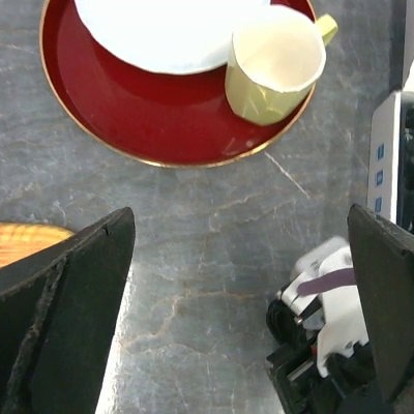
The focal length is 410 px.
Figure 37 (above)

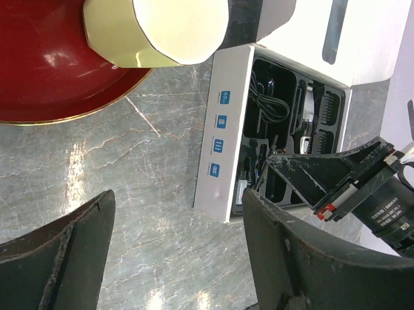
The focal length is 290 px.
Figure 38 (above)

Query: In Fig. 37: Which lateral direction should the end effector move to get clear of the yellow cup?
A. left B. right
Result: A
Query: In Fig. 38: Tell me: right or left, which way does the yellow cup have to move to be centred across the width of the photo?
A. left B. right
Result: B
